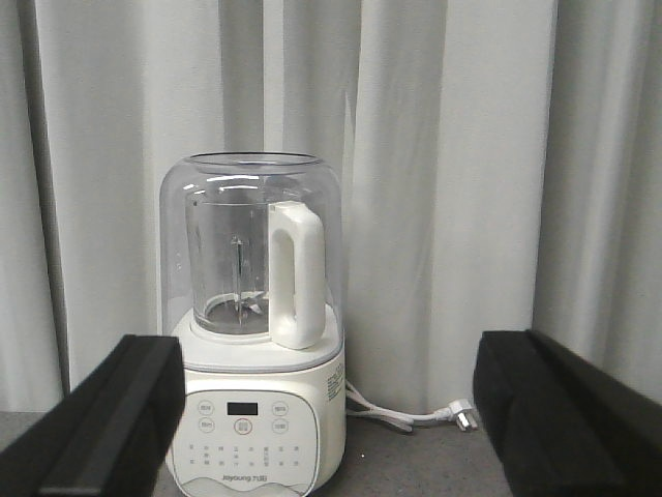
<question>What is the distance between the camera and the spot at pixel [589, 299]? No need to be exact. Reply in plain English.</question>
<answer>The camera is separated from the spot at pixel [589, 299] by 69 centimetres.</answer>
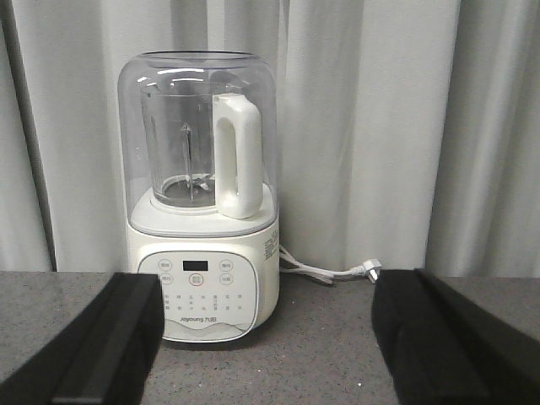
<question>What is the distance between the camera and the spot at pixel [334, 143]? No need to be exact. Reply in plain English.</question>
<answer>The camera is separated from the spot at pixel [334, 143] by 66 centimetres.</answer>
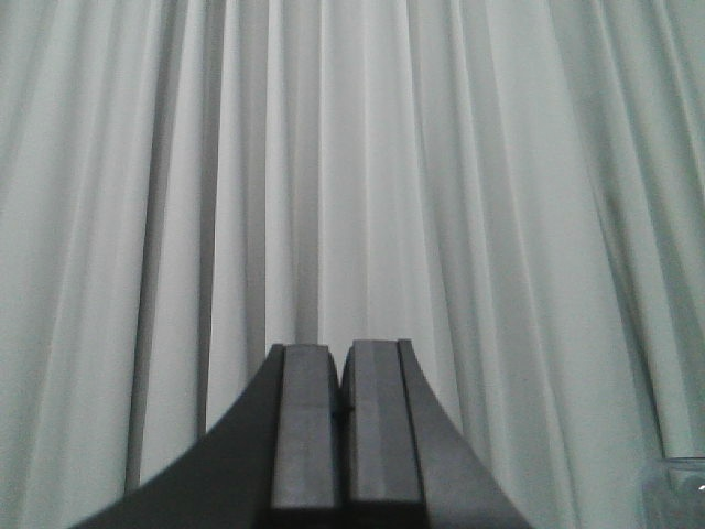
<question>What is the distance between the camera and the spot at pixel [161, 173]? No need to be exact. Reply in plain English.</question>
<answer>The camera is separated from the spot at pixel [161, 173] by 95 centimetres.</answer>
